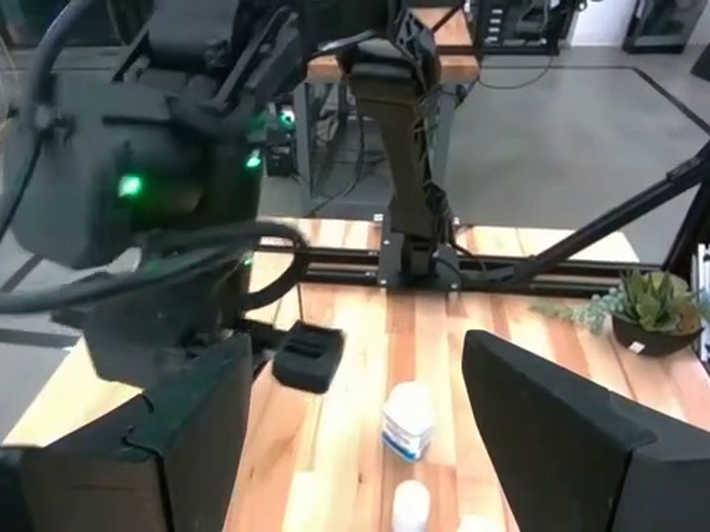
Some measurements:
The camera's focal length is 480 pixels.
### The surface at (340, 197) is how far from the surface at (613, 355)?
Roughly 196.6cm in a straight line.

### The surface at (379, 482) is how far from the surface at (12, 466)?
Roughly 53.3cm in a straight line.

### The surface at (326, 315) is how far from the surface at (533, 138)?
Roughly 311.2cm in a straight line.

### Going by depth from the camera, is the surface at (533, 138) the nearer one relative to the surface at (340, 197)? Answer yes or no.
no

### What's the camera depth reading for the surface at (379, 482)?
It's roughly 51.7cm from the lens.

### What's the z-distance of the surface at (326, 315) from the camera?
About 72.8cm.

### Depth to the surface at (613, 355), please.
It's 66.8cm away.

### What's the camera's distance to the surface at (644, 237)?
Roughly 221.1cm.

